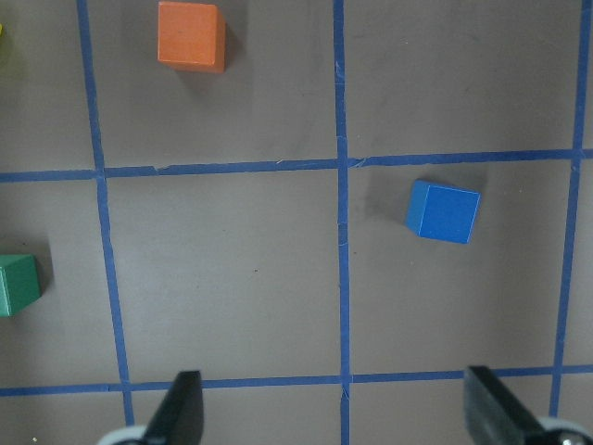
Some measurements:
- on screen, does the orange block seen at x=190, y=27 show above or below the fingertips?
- Above.
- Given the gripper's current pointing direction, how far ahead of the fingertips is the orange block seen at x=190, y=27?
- 22.4 cm.
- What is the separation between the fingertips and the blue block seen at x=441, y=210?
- 27.0 cm.
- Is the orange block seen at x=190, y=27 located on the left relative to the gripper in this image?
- Yes.
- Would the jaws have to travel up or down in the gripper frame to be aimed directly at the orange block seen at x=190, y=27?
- Up.
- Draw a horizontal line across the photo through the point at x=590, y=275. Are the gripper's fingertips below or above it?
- Below.
